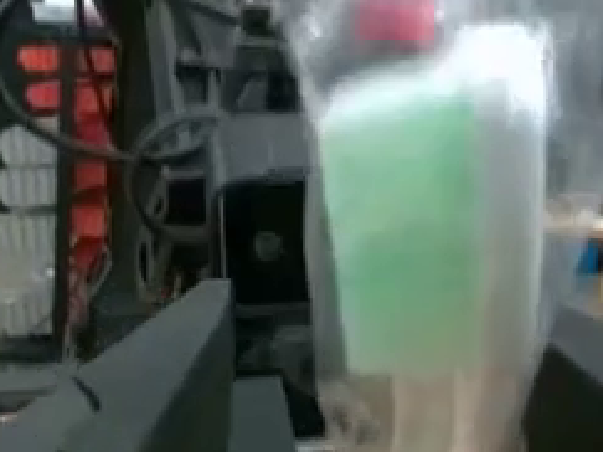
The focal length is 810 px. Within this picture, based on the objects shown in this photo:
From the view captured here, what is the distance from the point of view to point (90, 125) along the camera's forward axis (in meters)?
2.493

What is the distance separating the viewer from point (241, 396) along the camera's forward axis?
191 millimetres

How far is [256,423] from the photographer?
0.606 feet

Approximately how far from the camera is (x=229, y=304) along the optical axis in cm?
10.2

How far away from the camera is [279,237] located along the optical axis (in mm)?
213

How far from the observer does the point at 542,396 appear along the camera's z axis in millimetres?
89

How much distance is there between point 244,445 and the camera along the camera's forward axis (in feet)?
0.589

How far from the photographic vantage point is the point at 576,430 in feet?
0.271

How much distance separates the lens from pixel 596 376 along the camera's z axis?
78 millimetres
